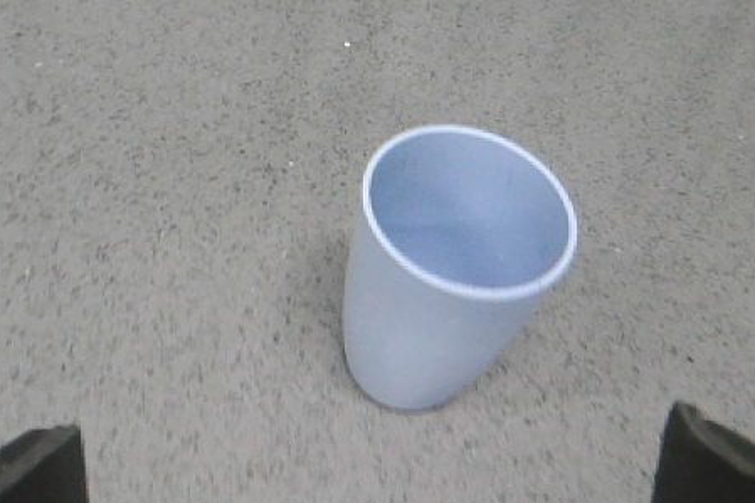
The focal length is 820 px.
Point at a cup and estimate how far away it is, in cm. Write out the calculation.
Position in the image: (466, 222)
Edge pixels: (433, 406), (484, 131)
Size in the image = sqrt((484 - 433)**2 + (406 - 131)**2) = 280 px
Physical size ~ 11.4 cm
Distance from the camera = focal length * physical size / size in the image = 820 * 11.4 / 280 = 33.4 cm
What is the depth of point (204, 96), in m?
0.44
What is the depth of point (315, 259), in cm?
39.4
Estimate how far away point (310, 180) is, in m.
0.42
